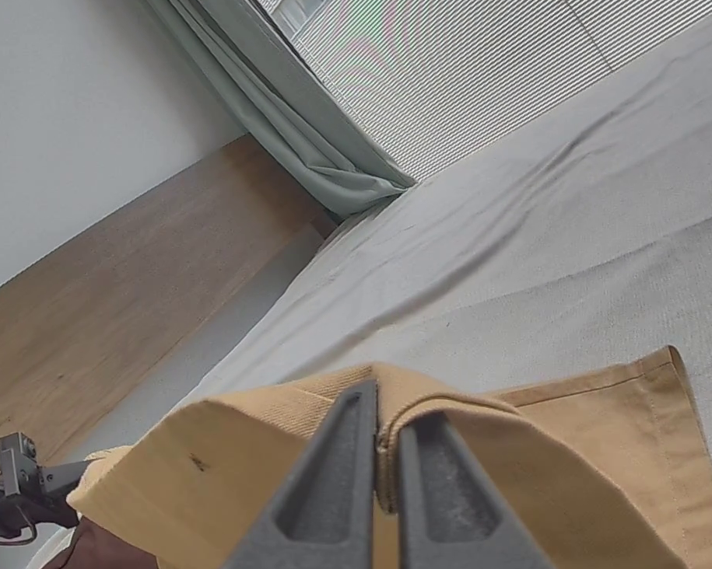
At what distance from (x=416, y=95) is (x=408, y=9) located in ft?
0.827

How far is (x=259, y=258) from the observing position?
1249mm

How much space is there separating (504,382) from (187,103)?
4.377 feet

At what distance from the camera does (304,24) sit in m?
1.096

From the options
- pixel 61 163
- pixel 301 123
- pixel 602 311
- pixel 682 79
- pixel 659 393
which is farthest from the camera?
pixel 301 123

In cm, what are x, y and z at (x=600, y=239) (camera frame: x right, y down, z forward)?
(24.9, -3.6, 37.1)

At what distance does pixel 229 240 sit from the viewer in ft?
3.949

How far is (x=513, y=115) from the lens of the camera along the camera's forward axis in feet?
3.245

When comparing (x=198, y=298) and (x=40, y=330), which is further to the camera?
(x=198, y=298)

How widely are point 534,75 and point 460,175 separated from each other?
1.137 feet

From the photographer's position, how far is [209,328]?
110.1cm

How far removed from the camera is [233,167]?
49.93 inches

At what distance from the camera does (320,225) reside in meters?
1.429

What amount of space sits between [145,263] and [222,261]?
225 mm

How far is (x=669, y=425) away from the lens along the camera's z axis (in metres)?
0.192

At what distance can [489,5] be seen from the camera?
82.9 cm

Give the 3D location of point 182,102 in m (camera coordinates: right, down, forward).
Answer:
(-0.608, -0.592, 1.225)

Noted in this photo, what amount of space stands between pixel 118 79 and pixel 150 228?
1.756 ft

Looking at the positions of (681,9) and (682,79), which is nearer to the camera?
(682,79)

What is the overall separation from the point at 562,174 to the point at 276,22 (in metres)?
1.090

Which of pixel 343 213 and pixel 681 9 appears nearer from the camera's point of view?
pixel 681 9

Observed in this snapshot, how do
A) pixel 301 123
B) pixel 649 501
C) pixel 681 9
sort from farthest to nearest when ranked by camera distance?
pixel 301 123 > pixel 681 9 > pixel 649 501

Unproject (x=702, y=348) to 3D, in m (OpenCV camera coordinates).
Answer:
(0.215, 0.054, 0.209)
